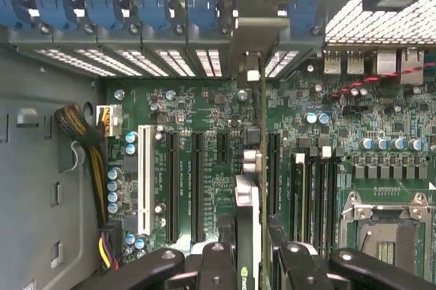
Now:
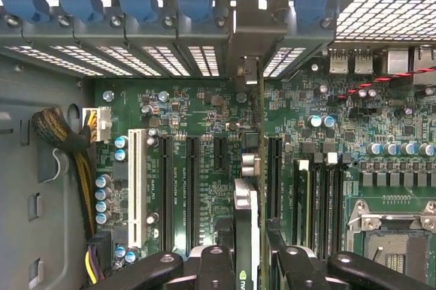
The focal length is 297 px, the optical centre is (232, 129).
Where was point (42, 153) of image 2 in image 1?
[62, 146]
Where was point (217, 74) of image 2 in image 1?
[220, 74]
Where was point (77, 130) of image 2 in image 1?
[92, 125]
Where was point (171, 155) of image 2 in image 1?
[177, 149]
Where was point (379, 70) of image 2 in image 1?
[369, 70]
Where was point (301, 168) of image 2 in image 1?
[297, 161]
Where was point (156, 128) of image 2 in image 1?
[164, 125]
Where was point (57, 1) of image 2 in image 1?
[83, 11]
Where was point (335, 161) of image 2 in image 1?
[329, 155]
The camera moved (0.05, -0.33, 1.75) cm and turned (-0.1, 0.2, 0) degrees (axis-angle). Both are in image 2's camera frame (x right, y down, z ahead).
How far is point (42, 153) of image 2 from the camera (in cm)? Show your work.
Match in image 1: (62, 146)
Lens distortion: small
Corrected for the turn = (62, 146) rotated by (0.1, -0.2, 0) degrees = (61, 146)
Disparity in x = 61 - 42 = 19 px
Pixels from centre = 61 - 232 = -171 px
Depth = (focal length * move right - pixels from centre * move ahead) / disparity = (297 * 0.05 - (-171) * 1.75) / 19 = (14.85 - (-299.25)) / 19 = 314.1 / 19 = 16.5 cm
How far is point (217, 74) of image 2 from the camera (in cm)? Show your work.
Match in image 1: (220, 74)
Lens distortion: small
Corrected for the turn = (220, 74) rotated by (0.1, -0.2, 0) degrees = (219, 73)
Disparity in x = 219 - 217 = 2 px, too small to triangulate
Depth by eye ~ 19.8 cm
